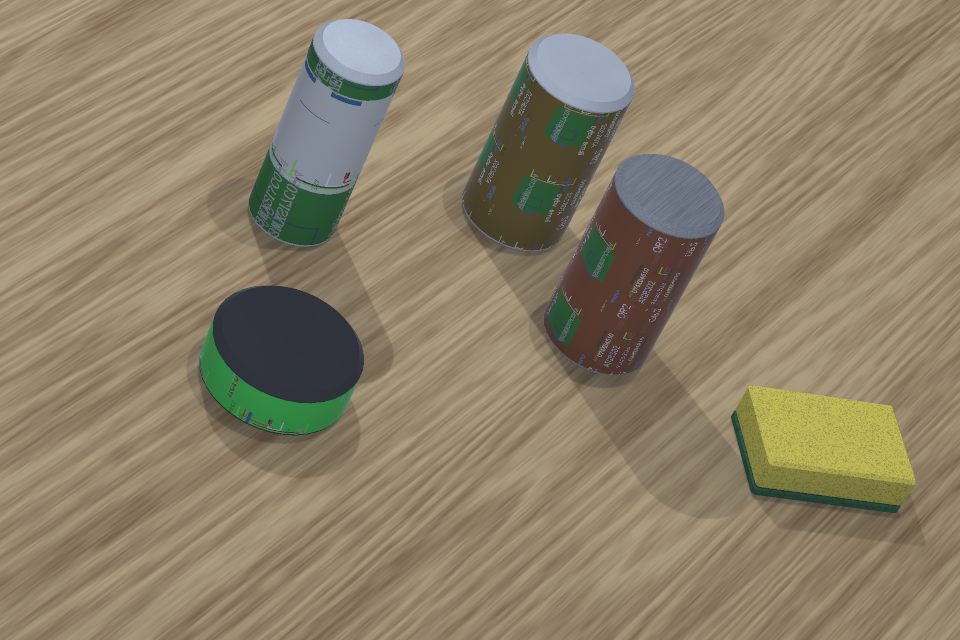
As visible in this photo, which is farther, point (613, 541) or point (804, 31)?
point (804, 31)

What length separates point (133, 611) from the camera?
1393mm

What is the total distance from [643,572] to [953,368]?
0.317 metres

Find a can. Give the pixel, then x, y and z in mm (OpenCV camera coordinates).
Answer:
(633, 264), at (85, -31, 1571)

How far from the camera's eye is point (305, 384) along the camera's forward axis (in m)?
1.494

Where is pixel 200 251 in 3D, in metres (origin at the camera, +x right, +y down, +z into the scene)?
(-0.157, -0.039, 1.590)

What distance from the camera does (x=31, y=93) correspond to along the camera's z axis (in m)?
1.634

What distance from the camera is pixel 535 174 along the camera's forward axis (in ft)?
5.381

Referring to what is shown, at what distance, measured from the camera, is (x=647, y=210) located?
1.554m

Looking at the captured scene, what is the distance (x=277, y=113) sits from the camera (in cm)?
169.8

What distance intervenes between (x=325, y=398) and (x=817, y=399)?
313mm

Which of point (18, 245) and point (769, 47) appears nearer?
point (18, 245)

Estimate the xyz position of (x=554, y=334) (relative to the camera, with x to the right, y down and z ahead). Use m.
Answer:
(0.043, 0.008, 1.629)

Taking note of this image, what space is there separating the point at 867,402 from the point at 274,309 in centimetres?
36.5

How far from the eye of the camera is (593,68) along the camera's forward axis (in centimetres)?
162.9

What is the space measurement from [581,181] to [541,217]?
3.3 centimetres

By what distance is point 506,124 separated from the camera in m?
1.641

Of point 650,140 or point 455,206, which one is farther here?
point 650,140
